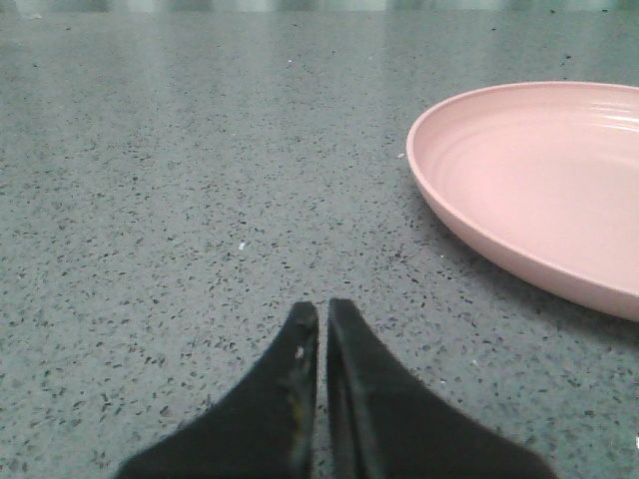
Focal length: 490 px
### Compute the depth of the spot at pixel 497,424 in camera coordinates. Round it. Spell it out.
six inches

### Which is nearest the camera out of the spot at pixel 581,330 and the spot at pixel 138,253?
the spot at pixel 581,330

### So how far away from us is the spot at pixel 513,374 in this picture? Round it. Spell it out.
six inches

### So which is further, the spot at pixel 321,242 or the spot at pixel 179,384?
the spot at pixel 321,242

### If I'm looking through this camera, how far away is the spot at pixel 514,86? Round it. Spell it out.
twelve inches

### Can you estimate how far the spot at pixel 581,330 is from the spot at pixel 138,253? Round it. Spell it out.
seven inches

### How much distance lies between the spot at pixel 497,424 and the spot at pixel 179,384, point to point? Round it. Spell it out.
four inches

